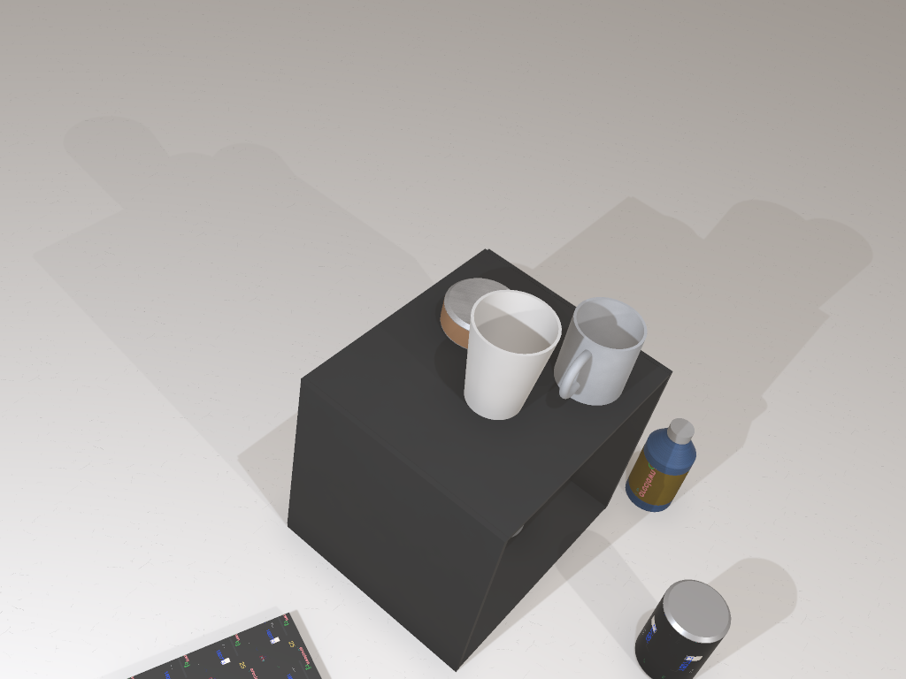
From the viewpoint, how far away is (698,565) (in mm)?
1248

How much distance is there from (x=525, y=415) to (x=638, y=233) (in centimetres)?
74.4

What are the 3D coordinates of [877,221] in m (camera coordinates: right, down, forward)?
(0.761, -0.212, 1.828)

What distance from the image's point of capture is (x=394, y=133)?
1762mm

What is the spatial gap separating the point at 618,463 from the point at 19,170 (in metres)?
0.99

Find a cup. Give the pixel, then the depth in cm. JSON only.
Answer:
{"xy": [502, 370], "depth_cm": 94.8}

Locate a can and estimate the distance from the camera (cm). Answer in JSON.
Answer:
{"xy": [682, 630], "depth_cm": 105.6}

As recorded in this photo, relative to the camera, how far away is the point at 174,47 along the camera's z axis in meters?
1.83

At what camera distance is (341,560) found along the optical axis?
1140 mm

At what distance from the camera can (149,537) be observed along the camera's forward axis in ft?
3.77

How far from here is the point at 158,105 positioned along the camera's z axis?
170.3 centimetres

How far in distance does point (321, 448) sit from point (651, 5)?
1.59m

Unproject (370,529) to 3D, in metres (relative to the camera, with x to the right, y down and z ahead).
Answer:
(-0.086, 0.198, 1.063)

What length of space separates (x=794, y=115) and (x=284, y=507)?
1.37 m

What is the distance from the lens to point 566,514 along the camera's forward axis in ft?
4.13

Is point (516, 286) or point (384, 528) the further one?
point (516, 286)

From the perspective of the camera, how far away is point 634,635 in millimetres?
1167

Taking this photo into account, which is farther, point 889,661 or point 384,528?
point 889,661

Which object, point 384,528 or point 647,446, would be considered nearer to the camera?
point 384,528
